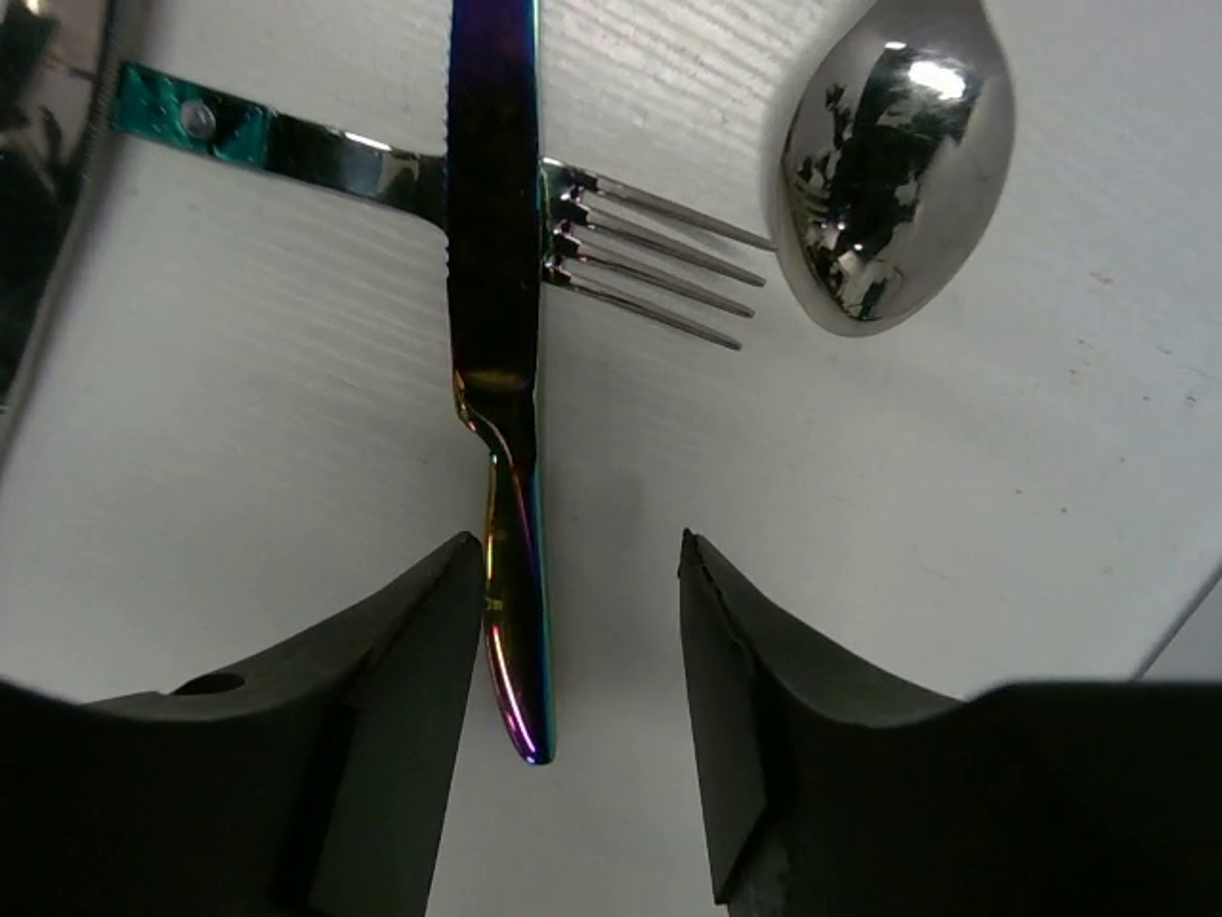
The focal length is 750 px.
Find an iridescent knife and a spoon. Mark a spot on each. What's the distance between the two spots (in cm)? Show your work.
Iridescent knife: pixel (493, 191), depth ≈ 15.1 cm
Spoon: pixel (902, 132), depth ≈ 14.4 cm
Offset in the image plane ≈ 8.1 cm
Depth offset = 15.1 − 14.4 = 0.7 cm
Total distance = √(offset in the image plane² + depth offset²) = √(8.1² + 0.7²) = 8.1 cm
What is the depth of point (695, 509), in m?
0.185
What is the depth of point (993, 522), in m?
0.189
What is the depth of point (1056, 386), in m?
0.175
